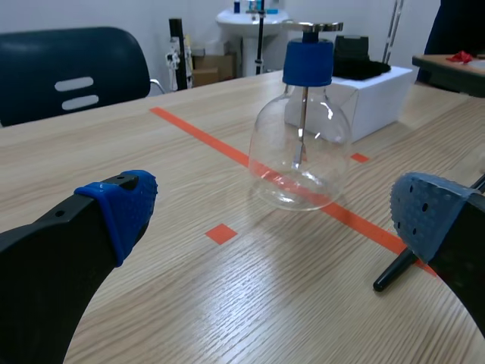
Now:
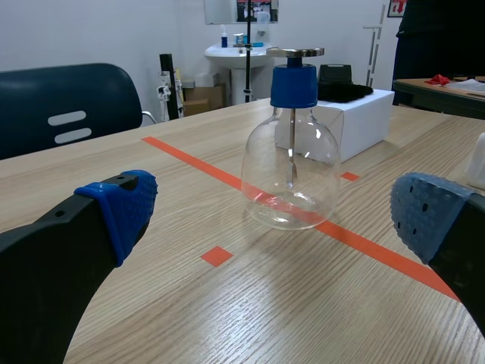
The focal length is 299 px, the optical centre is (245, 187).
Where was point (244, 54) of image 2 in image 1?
[257, 22]
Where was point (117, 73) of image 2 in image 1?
[124, 38]
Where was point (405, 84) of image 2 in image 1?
[424, 61]
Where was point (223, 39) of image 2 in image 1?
[236, 4]
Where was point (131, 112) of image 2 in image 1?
[139, 80]
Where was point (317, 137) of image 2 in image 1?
[329, 118]
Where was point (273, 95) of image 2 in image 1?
[286, 72]
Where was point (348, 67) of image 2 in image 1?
[366, 39]
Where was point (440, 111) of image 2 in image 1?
[460, 91]
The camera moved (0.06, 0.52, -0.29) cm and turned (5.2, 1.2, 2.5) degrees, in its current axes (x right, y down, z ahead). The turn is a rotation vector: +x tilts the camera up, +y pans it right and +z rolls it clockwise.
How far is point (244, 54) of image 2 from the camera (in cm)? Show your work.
In image 1: (257, 22)
Lens distortion: small
Corrected for the turn = (257, 22) rotated by (-5.2, -1.2, -2.5) degrees = (244, 56)
Parallax in y = 56 - 54 = 2 px, too small to triangulate
Depth ≈ 219.2 cm
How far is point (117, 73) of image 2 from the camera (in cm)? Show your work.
In image 1: (124, 38)
Lens distortion: small
Corrected for the turn = (124, 38) rotated by (-5.2, -1.2, -2.5) degrees = (116, 75)
Parallax in y = 75 - 73 = 2 px, too small to triangulate
Depth ≈ 94.0 cm
